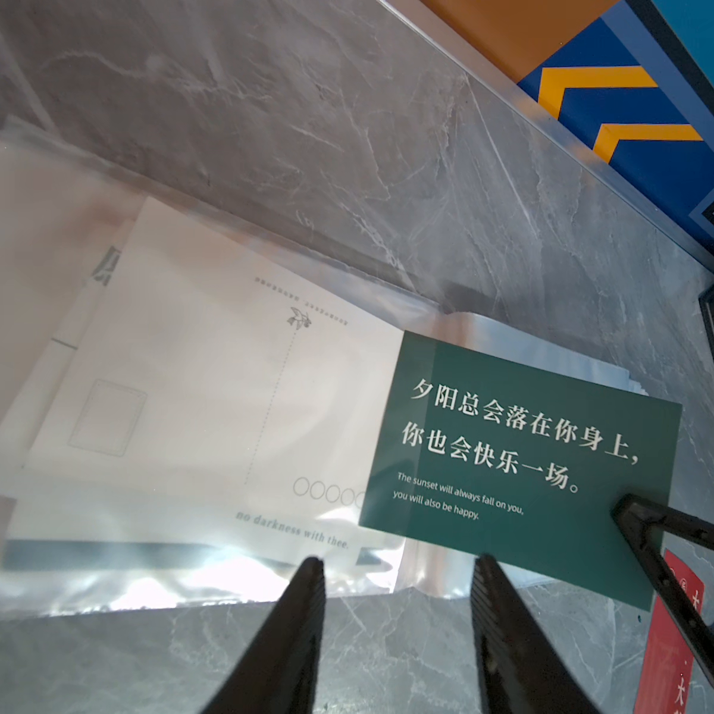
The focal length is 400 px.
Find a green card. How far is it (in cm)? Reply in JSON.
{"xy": [511, 452], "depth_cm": 20.2}
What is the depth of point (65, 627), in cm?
14.1
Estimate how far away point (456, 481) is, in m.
0.201
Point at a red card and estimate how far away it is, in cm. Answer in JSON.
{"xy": [666, 673], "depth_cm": 35.8}
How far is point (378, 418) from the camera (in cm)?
19.3
